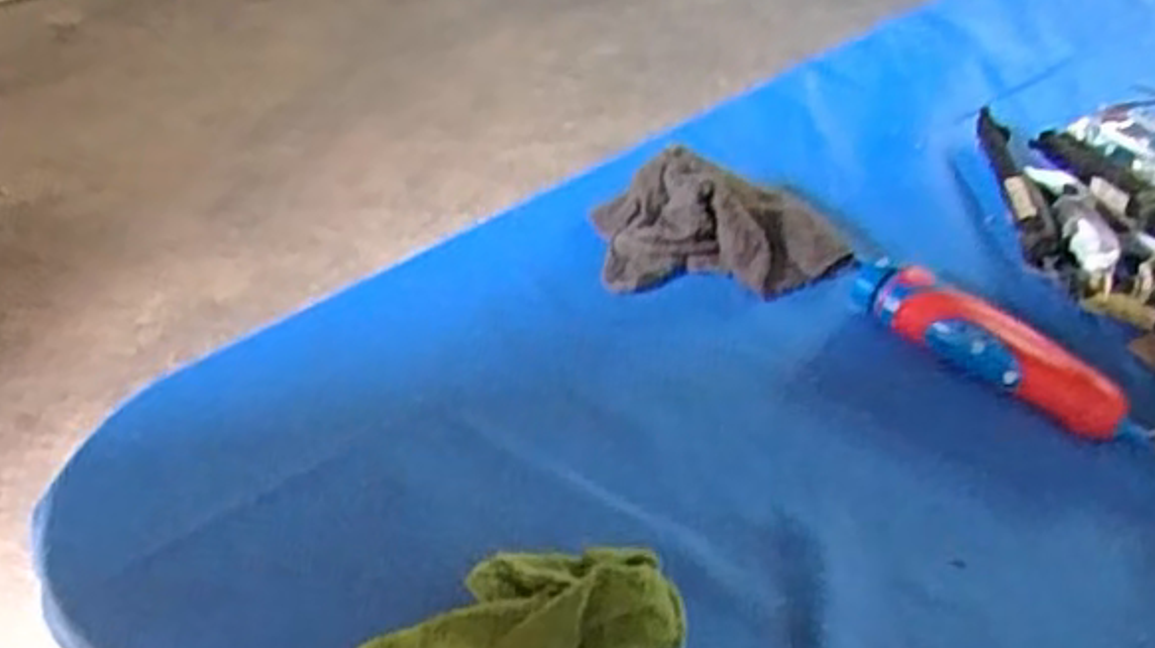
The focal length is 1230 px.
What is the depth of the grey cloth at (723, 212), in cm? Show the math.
Edge pixels: (593, 224), (844, 232)
True size ≈ 12.0 cm
Size in pixels = sqrt((844 - 593)^2 + (232 - 224)^2) = 251 px
Depth = focal length * true size / size in pixels = 1230 * 12.0 / 251 = 58.8 cm
